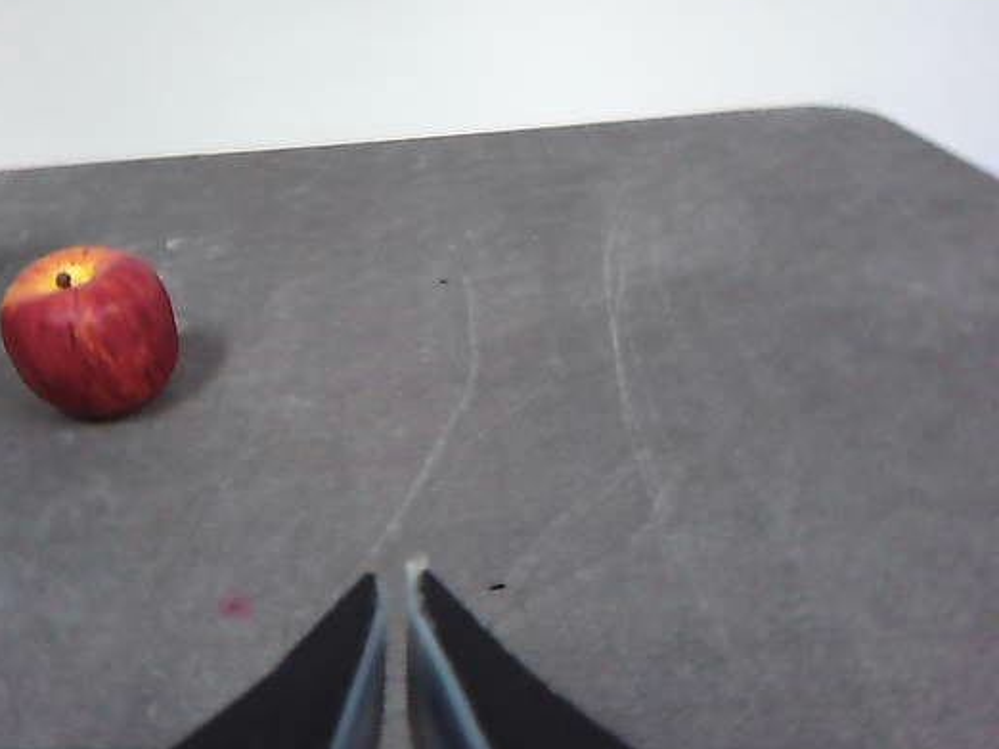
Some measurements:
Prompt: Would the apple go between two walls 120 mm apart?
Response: Yes.

